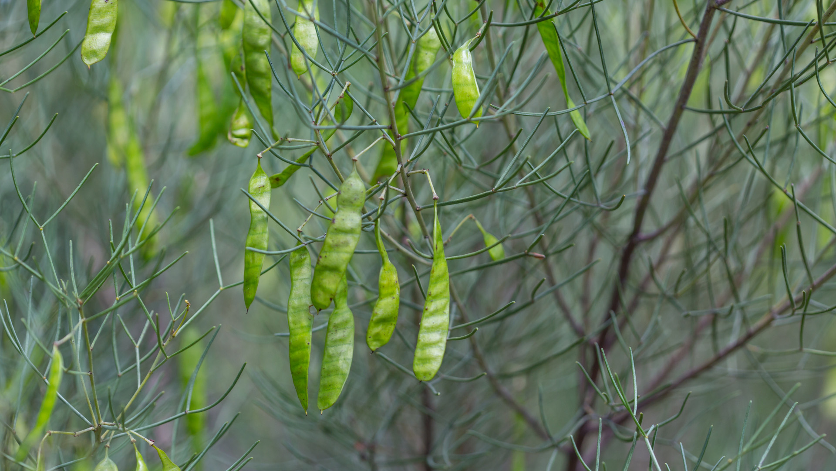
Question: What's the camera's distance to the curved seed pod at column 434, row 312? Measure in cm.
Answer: 26.7

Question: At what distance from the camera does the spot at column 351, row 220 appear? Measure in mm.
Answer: 254

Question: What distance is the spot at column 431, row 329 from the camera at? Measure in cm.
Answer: 26.7

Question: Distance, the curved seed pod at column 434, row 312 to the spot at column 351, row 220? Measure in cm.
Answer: 4.6

